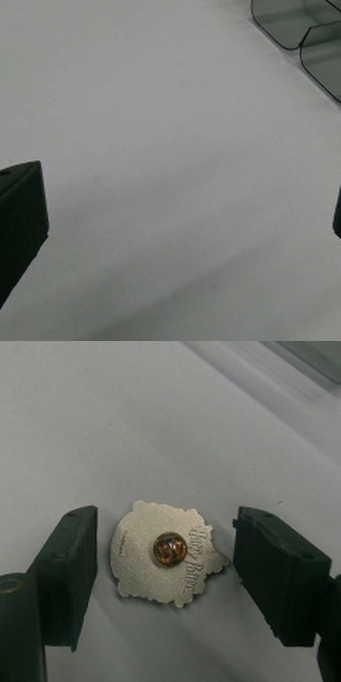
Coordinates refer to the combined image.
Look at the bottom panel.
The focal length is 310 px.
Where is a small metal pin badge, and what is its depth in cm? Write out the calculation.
Location: (165, 553)
Endpoints: (111, 543), (225, 566)
Size in pixels = sqrt((225 - 111)^2 + (566 - 543)^2) = 116 px
Real size ≈ 4.1 cm
Distance = focal length * real size / size in pixels = 310 * 4.1 / 116 = 11.0 cm
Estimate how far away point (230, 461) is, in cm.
12.2
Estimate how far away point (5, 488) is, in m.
0.12
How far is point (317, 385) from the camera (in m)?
0.13
